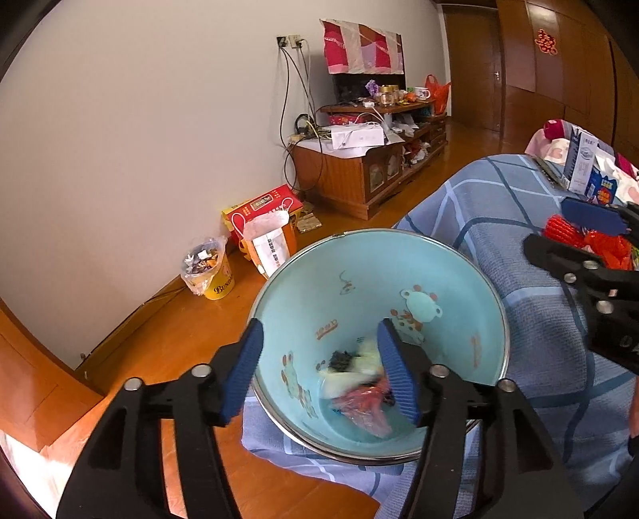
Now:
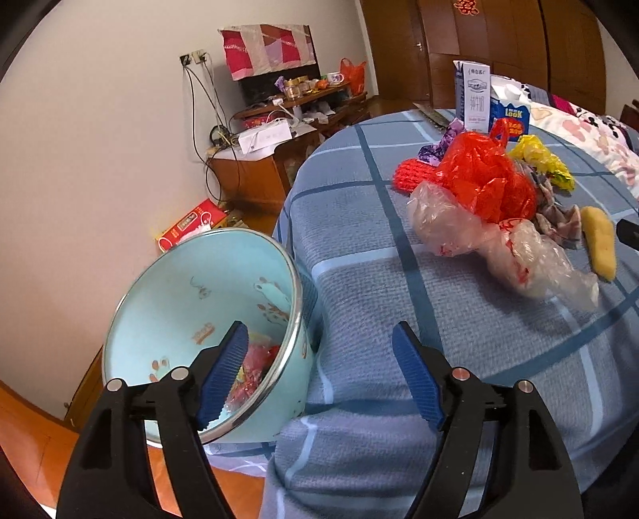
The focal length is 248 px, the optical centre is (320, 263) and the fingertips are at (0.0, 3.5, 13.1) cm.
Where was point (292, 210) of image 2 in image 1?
[472, 234]
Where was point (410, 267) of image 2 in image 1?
[571, 304]
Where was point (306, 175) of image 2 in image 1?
[468, 201]
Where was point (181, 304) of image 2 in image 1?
[323, 297]
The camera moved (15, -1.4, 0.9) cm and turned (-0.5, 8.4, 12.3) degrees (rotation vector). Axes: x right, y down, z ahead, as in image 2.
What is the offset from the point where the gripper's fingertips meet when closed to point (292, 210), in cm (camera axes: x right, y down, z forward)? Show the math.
Match in image 1: (472, 234)
Lens distortion: too large to triangulate
Depth ≈ 24.3 cm
Right of the camera = (x − centre x) × depth / focal length = (292 − 320) × 24.3 / 248 = -2.7 cm
Down from the camera = (y − centre y) × depth / focal length = (210 − 263) × 24.3 / 248 = -5.2 cm
Offset = (right, down, depth) − fingertips = (-2.7, -5.2, 24.3) − (0.0, 3.5, 13.1) = (-2.7, -8.7, 11.2) cm
If I closed now, would that point be between the fingertips? no
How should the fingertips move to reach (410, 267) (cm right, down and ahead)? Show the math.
Match in image 1: (571, 304)
Lens distortion: too large to triangulate
Depth ≈ 15.5 cm
Right of the camera ≈ 5.9 cm
Down from the camera ≈ 0.3 cm
Offset = (right, down, depth) − fingertips = (5.9, 0.3, 15.5) − (0.0, 3.5, 13.1) = (5.9, -3.2, 2.4) cm
If I closed now, would that point be between the fingertips? no
